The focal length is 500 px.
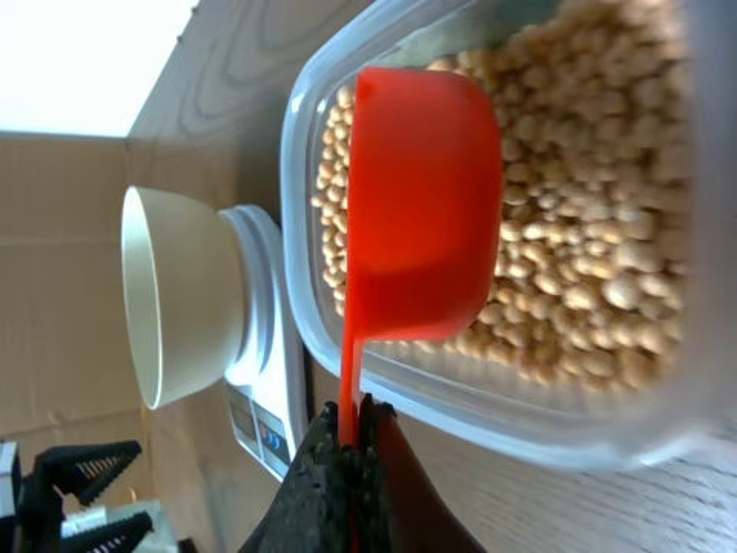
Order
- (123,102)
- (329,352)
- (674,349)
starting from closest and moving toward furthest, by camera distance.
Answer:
1. (674,349)
2. (329,352)
3. (123,102)

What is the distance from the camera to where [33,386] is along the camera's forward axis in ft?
3.216

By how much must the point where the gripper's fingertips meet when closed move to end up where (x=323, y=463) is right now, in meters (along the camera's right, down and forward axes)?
(-0.001, -0.006, -0.019)

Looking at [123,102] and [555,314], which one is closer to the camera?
[555,314]

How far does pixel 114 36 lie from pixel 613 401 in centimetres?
67.9

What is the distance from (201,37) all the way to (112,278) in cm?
70.6

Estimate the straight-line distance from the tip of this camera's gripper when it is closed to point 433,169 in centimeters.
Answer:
5.7

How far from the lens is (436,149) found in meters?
0.096

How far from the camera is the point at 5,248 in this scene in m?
0.946

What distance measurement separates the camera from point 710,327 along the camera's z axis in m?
0.080

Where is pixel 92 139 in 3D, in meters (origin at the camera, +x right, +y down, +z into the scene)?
(-0.587, -0.293, 1.020)

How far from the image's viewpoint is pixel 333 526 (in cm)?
6.1

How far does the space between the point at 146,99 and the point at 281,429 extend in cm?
68.1

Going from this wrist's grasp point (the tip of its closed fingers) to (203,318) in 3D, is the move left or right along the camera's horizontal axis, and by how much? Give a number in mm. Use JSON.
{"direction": "left", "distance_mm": 103}

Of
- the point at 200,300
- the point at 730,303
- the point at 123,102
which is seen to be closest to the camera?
the point at 730,303

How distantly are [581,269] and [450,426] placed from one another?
53 millimetres

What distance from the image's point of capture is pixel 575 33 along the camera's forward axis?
0.115m

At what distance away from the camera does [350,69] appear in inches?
6.54

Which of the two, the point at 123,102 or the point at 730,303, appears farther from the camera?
the point at 123,102

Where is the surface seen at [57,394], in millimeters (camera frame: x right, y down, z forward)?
(-654, 247, 1005)

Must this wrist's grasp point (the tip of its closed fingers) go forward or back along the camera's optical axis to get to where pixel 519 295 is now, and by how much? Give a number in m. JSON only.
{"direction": "forward", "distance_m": 0.041}

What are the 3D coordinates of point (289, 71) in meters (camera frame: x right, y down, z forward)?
(-0.057, -0.146, 0.350)

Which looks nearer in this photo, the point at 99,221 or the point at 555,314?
the point at 555,314

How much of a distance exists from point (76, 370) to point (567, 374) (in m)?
1.138

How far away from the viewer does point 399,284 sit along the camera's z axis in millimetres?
95

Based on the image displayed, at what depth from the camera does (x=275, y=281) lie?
34.9 cm

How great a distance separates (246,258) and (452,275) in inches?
10.75
